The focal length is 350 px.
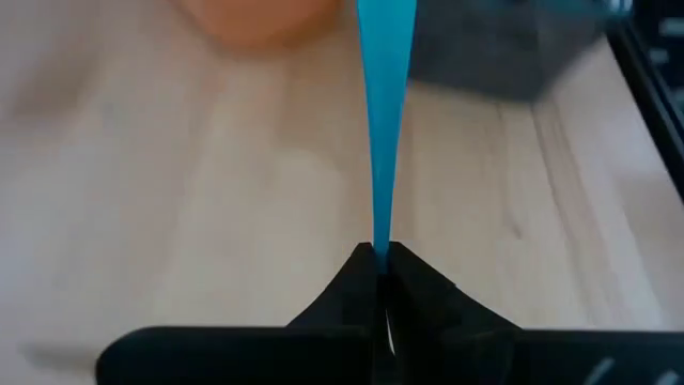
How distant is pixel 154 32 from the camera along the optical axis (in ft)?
0.893

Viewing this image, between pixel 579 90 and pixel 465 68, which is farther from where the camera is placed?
pixel 579 90

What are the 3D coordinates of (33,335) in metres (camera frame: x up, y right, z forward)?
(-0.068, -0.152, 0.167)

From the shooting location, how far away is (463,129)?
24.7cm

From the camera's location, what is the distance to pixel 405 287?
0.246ft

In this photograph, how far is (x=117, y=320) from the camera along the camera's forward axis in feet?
0.565

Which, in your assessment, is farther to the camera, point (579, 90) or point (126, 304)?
point (579, 90)

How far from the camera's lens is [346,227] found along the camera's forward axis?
20.5 cm

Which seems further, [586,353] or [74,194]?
[74,194]

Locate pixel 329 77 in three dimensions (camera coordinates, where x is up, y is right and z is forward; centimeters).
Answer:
(9.0, -1.2, 26.2)

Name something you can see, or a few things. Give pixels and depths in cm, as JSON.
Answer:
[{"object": "blue handle narrows", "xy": [381, 237], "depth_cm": 10.1}]

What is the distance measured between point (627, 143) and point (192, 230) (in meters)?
0.307

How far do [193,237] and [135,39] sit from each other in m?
0.181

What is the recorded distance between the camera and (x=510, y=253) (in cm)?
20.5

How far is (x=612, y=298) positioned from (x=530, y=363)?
0.214 meters

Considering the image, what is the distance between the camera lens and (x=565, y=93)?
27.3 cm

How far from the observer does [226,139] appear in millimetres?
229

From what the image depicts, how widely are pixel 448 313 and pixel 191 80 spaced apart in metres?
0.253
